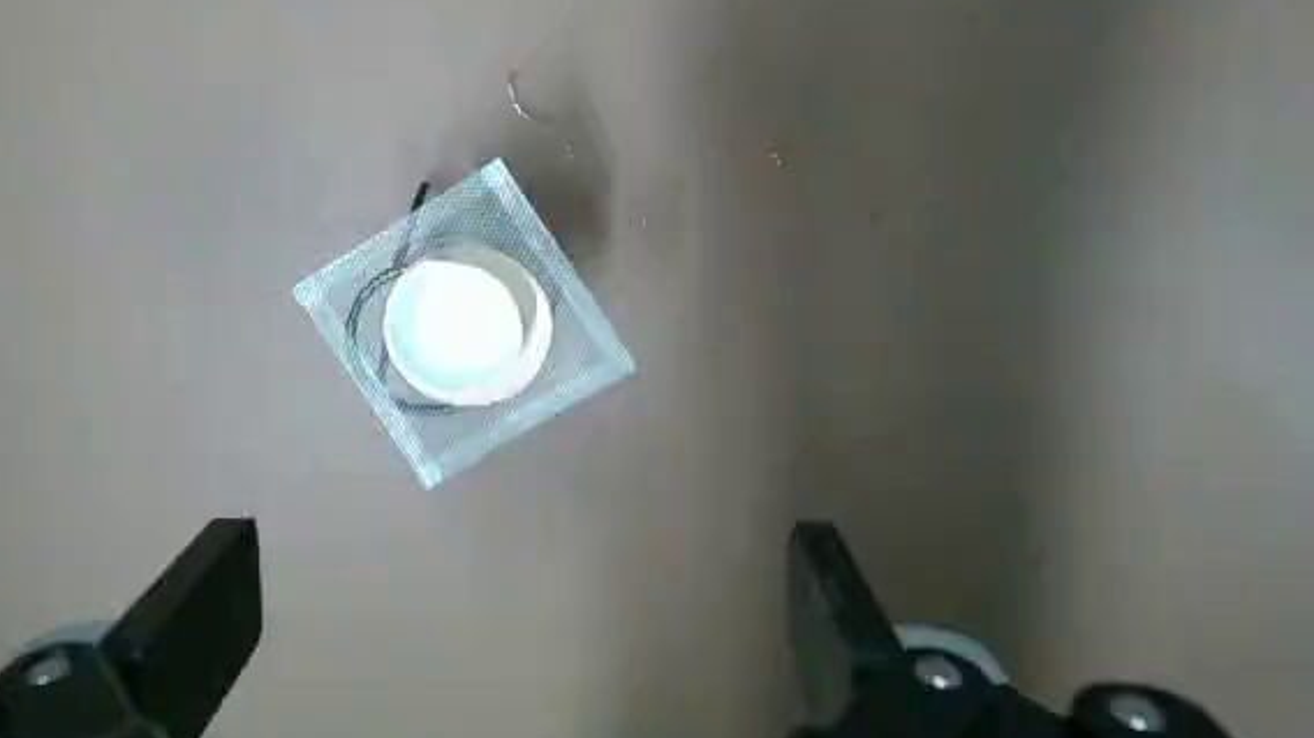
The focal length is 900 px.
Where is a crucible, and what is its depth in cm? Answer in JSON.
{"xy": [461, 322], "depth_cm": 43.0}
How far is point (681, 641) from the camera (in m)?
0.629
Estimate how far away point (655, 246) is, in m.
0.572
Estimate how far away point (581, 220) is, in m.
0.570
